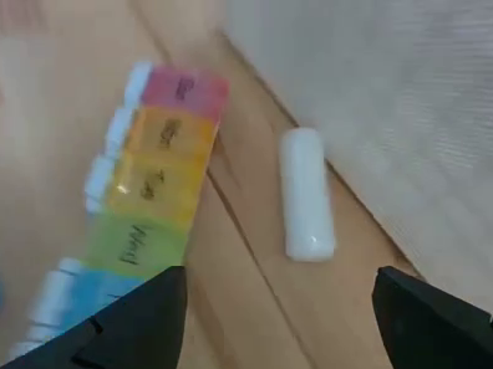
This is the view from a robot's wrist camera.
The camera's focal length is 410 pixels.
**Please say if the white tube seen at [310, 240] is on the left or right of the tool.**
Right.

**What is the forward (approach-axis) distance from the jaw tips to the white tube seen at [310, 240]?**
Approximately 4.3 inches.

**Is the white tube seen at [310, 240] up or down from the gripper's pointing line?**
Down.

